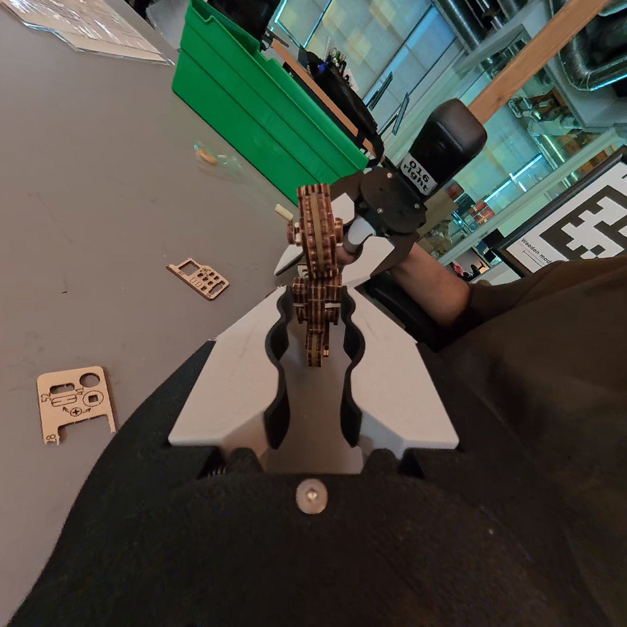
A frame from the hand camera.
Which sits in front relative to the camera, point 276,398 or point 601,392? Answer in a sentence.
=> Between point 276,398 and point 601,392, the lens is nearest to point 276,398.
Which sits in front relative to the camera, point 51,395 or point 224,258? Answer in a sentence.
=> Between point 51,395 and point 224,258, the lens is nearest to point 51,395.
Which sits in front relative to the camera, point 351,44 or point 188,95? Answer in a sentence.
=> Between point 351,44 and point 188,95, the lens is nearest to point 188,95.
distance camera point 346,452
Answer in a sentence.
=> The camera sees point 346,452 at a depth of 200 millimeters.
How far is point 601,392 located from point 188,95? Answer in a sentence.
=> The 3D distance between point 601,392 and point 188,95 comes to 556 millimeters.
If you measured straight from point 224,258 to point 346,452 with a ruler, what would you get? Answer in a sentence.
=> The real-world distance between point 224,258 and point 346,452 is approximately 187 millimeters.
